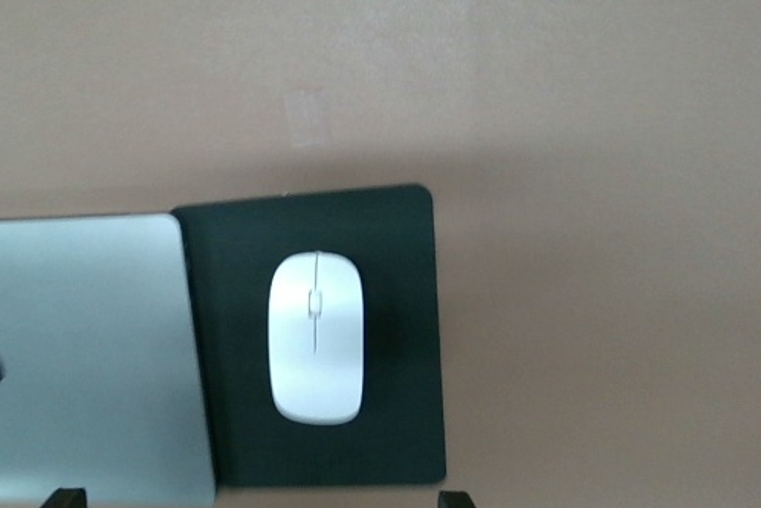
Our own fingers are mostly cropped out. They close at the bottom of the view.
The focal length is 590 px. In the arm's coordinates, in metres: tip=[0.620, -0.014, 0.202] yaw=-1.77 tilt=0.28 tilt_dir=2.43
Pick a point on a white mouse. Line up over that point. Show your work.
White mouse: pixel (315, 289)
Spot straight below the gripper: (330, 274)
Gap right in the picture ≈ -0.009 m
Gap up in the picture ≈ -0.010 m
Picture right, in the arm's axes = (cos(yaw), sin(yaw)) = (cos(-1.77), sin(-1.77)) = (-0.198, -0.980)
Picture up, in the arm's axes = (-sin(yaw), cos(yaw)) = (0.980, -0.198)
Move = gap right × picture right + gap up × picture up = -0.009 × (-0.198, -0.980) + (-0.010) × (0.980, -0.198) = (-0.008, 0.011) m
Target = tip + move = (0.620, -0.014) + (-0.008, 0.011) = (0.612, -0.003) m
Distance to move = √((-0.008)² + 0.011²) = 0.014 m
Lined up before moving (within 0.02 m)? 0.014 < 0.02, so yes
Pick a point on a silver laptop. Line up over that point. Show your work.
Silver laptop: pixel (6, 358)
Spot straight below the gripper: (330, 274)
Gap right in the picture ≈ -0.218 m
Gap up in the picture ≈ -0.062 m
Picture right, in the arm's axes = (cos(yaw), sin(yaw)) = (cos(-1.77), sin(-1.77)) = (-0.198, -0.980)
Picture up, in the arm's axes = (-sin(yaw), cos(yaw)) = (0.980, -0.198)
Move = gap right × picture right + gap up × picture up = -0.218 × (-0.198, -0.980) + (-0.062) × (0.980, -0.198) = (-0.018, 0.226) m
Target = tip + move = (0.620, -0.014) + (-0.018, 0.226) = (0.602, 0.212) m
Distance to move = √((-0.018)² + 0.226²) = 0.227 m
Lined up before moving (within 0.02 m)? 0.227 ≥ 0.02, so no
